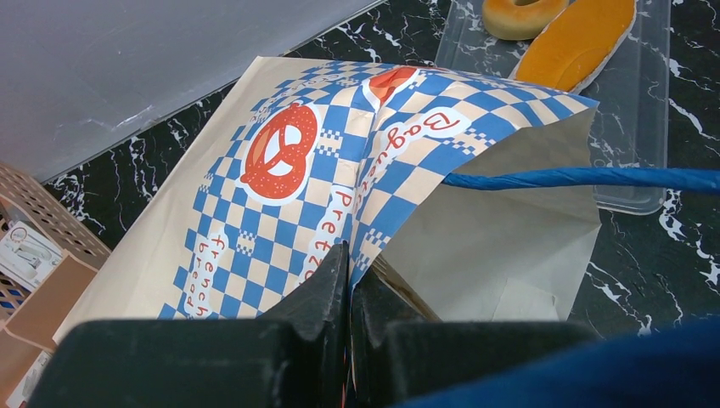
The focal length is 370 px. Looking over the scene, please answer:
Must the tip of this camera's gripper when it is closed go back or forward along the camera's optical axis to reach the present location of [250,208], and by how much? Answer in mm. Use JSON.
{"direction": "forward", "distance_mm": 28}

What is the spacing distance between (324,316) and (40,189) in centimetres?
59.6

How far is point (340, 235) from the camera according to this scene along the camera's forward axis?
5.87 inches

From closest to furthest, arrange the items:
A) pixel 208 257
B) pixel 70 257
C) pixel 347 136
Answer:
1. pixel 347 136
2. pixel 208 257
3. pixel 70 257

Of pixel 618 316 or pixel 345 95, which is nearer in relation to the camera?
pixel 345 95

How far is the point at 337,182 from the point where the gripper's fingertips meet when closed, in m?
0.03

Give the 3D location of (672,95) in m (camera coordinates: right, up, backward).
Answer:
(0.346, 0.121, -0.392)

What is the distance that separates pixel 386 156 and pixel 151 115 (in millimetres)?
511

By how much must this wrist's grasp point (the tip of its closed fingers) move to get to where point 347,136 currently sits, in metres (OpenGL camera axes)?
(-0.001, 0.049, -0.009)

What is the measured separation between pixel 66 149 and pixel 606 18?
697 mm

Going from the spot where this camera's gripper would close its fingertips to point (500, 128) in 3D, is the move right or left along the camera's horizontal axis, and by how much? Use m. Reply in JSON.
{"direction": "right", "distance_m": 0.048}

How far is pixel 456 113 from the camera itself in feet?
0.41

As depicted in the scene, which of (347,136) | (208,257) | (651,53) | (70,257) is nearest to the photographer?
(347,136)

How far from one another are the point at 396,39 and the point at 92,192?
0.46 meters

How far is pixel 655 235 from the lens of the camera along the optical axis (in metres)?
0.34

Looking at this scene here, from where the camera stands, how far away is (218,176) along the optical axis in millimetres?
198

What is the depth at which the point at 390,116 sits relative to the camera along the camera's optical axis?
0.14m

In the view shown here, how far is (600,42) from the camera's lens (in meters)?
0.38

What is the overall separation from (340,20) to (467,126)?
48.0cm

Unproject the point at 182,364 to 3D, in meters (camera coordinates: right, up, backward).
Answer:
(-0.015, -0.014, -0.032)

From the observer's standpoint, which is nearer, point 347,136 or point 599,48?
point 347,136

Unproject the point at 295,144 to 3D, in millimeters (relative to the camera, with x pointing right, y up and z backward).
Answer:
(-27, 30, -172)

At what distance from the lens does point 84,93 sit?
468 millimetres

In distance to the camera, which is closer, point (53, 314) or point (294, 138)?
point (294, 138)

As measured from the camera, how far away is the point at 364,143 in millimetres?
152

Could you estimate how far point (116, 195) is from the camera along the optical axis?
482 millimetres

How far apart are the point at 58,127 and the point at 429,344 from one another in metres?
0.62
